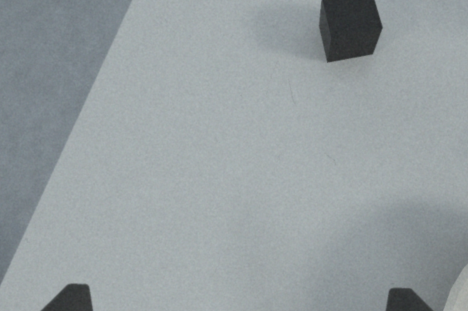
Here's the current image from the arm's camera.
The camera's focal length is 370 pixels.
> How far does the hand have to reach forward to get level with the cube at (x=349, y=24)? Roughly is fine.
145 mm
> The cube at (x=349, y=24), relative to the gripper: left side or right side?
Right
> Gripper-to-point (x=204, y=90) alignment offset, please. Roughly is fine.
Left: 21 mm; up: 13 mm
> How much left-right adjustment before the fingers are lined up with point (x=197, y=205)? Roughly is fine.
Left: 23 mm
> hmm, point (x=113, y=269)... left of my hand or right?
Left
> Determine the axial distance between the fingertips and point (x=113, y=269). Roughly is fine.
106 mm
